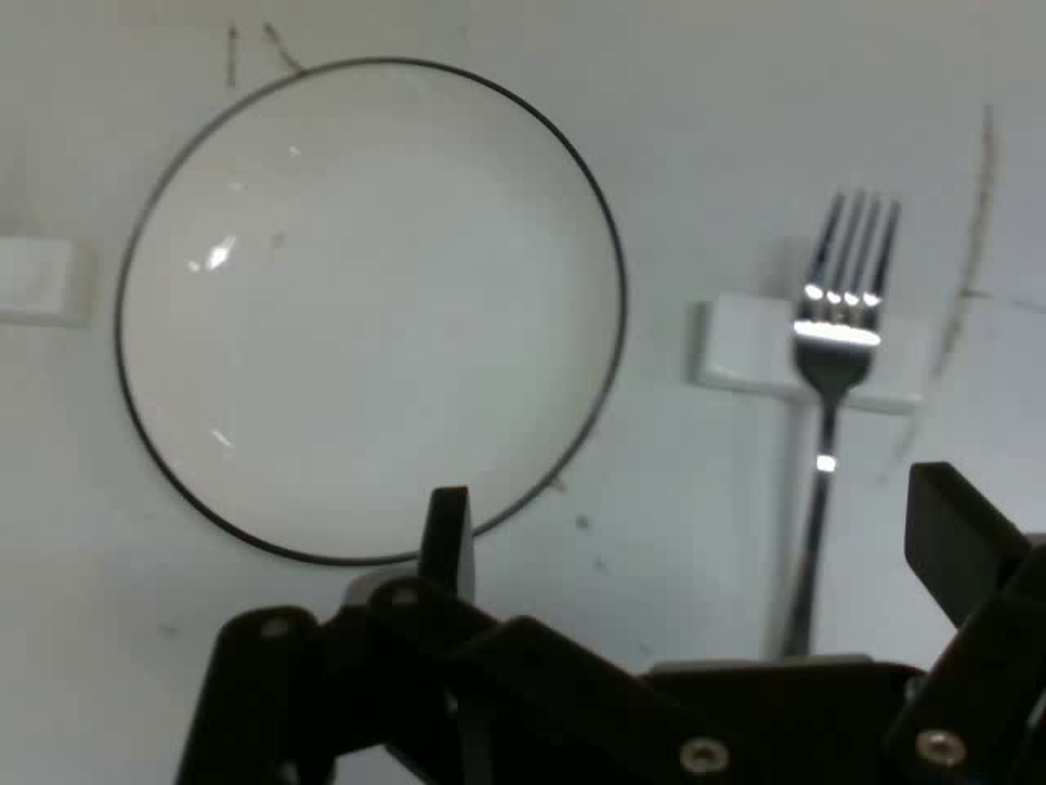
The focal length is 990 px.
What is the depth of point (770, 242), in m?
0.369
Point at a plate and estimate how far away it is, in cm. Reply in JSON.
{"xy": [371, 301], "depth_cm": 37.7}
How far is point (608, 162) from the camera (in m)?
0.385
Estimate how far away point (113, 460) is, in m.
0.384
